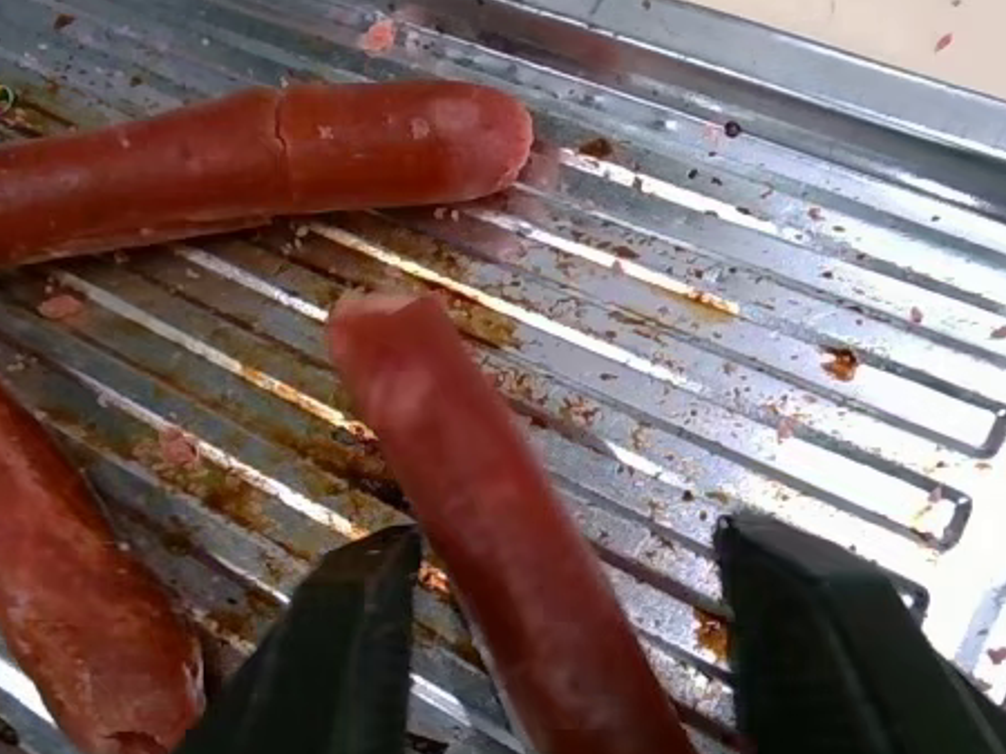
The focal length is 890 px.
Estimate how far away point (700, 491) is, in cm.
11.3
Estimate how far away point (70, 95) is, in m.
0.155
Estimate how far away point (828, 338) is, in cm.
11.6
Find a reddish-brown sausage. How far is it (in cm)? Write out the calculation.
Location: (253, 155)
Edges: (202, 103), (221, 231)
Apparent size = sqrt((221 - 202)**2 + (231 - 103)**2) = 129 px
True size ~ 1.7 cm
Depth = focal length * true size / apparent size = 890 * 1.7 / 129 = 11.7 cm
